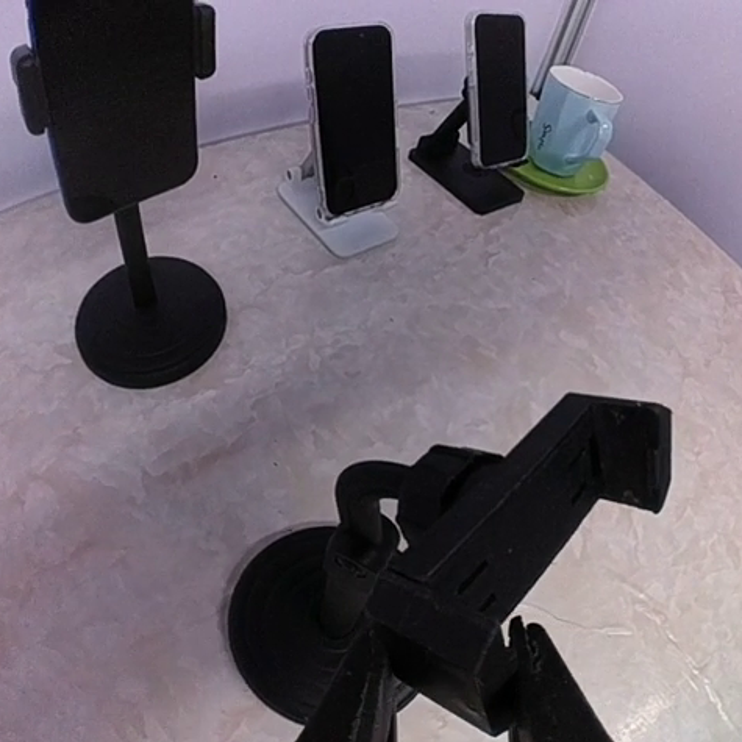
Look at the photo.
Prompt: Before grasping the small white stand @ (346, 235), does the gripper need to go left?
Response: yep

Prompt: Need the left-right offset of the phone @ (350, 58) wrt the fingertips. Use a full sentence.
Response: The left-right offset of the phone @ (350, 58) with respect to the end effector is 6.7 centimeters left.

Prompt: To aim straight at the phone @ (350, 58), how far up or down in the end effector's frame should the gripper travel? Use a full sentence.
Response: The gripper-frame vertical offset from the gripper line to the phone @ (350, 58) comes out to 13.9 centimeters up.

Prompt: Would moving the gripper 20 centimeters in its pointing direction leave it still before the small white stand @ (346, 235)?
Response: yep

